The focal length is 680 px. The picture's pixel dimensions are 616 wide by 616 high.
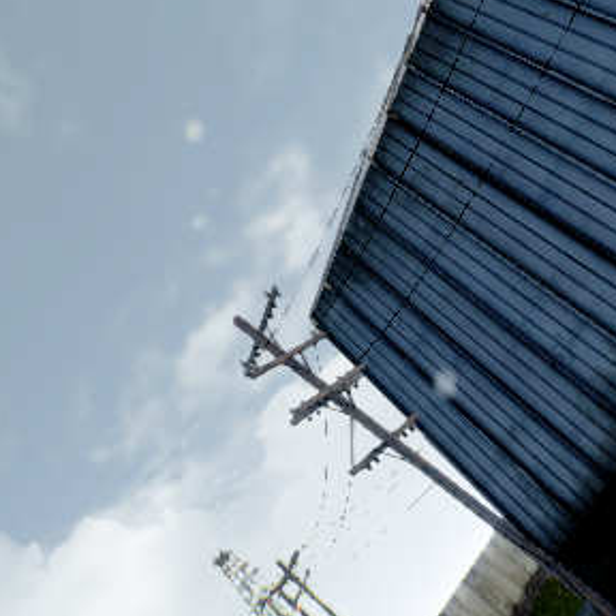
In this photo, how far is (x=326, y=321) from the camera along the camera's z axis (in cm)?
2199

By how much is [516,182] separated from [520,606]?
29.2 m

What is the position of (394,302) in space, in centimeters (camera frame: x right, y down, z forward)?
(253, -26, 1965)

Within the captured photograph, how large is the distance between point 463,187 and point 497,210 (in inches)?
45.2

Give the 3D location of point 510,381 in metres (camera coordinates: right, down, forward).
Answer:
(5.05, 1.72, 17.25)

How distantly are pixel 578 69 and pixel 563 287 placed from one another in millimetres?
4844

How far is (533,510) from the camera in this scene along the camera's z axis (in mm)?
17456

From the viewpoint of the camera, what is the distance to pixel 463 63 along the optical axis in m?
16.5

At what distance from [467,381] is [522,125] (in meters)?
6.73

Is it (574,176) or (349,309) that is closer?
(574,176)

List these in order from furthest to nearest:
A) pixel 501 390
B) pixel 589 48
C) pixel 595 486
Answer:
pixel 501 390 → pixel 595 486 → pixel 589 48

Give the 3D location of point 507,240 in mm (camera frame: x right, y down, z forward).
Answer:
(4885, -1717, 16506)

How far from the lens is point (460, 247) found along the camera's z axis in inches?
691

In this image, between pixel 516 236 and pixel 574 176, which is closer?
pixel 574 176

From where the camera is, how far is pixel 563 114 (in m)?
14.8

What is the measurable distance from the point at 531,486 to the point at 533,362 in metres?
3.14

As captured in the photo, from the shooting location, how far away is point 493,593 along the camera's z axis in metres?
38.0

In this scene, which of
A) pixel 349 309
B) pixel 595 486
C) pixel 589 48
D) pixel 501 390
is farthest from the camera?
pixel 349 309

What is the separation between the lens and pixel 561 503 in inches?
662

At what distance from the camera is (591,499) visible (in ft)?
53.2

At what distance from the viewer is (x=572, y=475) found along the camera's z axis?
649 inches

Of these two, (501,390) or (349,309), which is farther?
(349,309)

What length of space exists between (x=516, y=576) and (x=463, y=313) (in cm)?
2690
